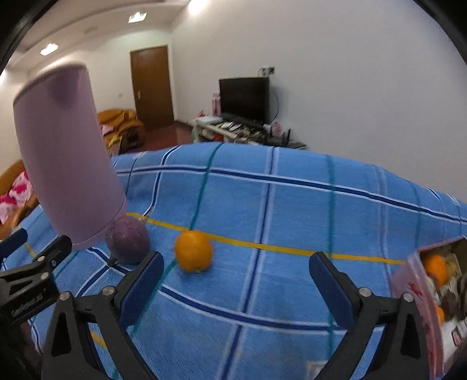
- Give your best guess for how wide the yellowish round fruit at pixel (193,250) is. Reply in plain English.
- Around 36mm across.
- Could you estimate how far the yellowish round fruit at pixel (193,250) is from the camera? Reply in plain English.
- Its depth is about 152mm.
